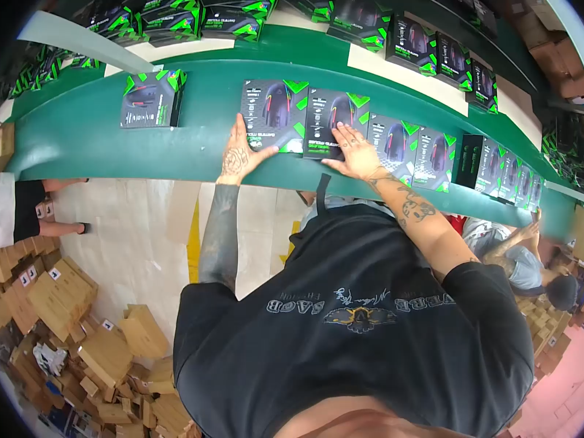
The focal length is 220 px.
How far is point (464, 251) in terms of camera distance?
272 mm

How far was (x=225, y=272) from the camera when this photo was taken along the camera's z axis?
0.41 metres

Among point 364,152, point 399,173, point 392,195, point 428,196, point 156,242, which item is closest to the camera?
point 392,195

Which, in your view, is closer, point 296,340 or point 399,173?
point 296,340

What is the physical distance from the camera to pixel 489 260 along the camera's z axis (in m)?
0.69

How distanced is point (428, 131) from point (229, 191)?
56.0 cm

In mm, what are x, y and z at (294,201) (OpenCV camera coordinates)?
(11, -96, 1202)

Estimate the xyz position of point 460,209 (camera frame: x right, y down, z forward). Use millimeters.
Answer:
(630, -39, 669)

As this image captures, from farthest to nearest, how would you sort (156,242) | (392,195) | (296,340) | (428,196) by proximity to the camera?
(156,242)
(428,196)
(392,195)
(296,340)

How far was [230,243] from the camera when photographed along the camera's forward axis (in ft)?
1.45

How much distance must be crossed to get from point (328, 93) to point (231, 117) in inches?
9.96

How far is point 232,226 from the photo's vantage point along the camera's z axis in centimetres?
45.3

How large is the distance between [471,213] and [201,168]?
3.198ft

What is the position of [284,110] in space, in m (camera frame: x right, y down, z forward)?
(-0.022, -0.255, 0.486)

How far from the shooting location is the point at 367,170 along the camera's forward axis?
0.48 metres

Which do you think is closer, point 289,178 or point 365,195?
point 289,178

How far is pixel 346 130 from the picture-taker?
48.8 cm

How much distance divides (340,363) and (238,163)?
16.24 inches

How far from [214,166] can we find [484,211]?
3.336 ft

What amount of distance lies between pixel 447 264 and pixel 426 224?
9.0 cm

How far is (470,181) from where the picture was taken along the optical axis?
1.726ft

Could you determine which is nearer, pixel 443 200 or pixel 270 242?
pixel 443 200

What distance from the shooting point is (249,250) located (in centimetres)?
144.1
